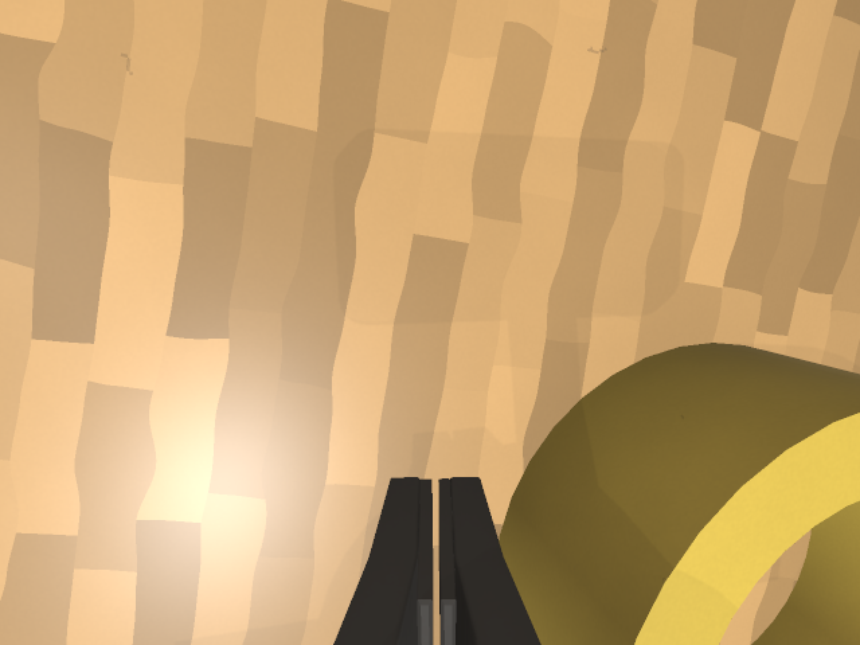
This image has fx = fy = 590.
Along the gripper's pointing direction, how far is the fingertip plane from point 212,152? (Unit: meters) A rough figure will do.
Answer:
0.03 m
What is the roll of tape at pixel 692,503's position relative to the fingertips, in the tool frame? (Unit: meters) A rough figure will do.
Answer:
Right 0.04 m, up 0.01 m, back 0.01 m
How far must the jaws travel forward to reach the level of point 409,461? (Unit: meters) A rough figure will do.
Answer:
0.02 m
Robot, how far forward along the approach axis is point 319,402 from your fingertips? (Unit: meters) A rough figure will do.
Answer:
0.02 m
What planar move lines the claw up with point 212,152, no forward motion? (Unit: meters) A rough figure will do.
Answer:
Left 0.04 m, up 0.06 m
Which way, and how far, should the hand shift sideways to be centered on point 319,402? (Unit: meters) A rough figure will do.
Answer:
Left 0.02 m
